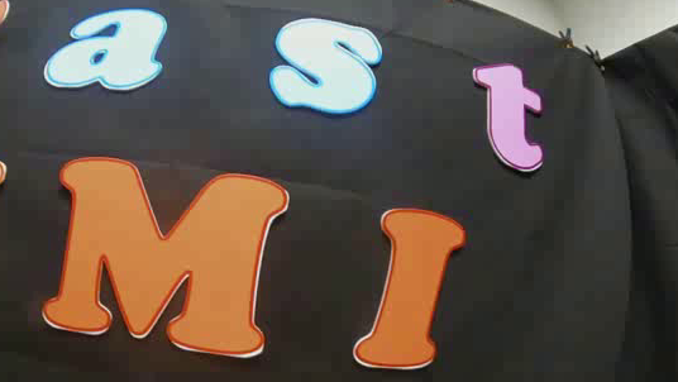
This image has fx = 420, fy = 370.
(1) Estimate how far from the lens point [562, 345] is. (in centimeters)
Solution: Maybe 74.3 cm.
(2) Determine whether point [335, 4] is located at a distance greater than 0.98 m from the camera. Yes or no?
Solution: No
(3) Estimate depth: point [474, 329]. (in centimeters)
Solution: About 67.9 cm from the camera.
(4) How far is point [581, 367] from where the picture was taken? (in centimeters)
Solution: It's 76.5 cm away.
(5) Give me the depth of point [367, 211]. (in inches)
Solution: 25.3 in.
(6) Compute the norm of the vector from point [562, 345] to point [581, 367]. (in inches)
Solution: 4.9 in
